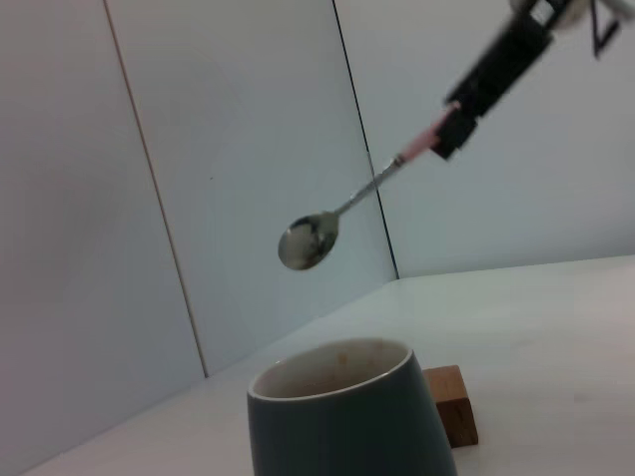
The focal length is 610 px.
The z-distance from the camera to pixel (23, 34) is 578 mm.
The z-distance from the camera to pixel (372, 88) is 971 mm.
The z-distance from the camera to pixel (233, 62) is 791 mm.
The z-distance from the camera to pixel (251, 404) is 275 mm.
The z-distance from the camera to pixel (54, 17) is 606 mm.
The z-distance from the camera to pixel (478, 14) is 845 mm.
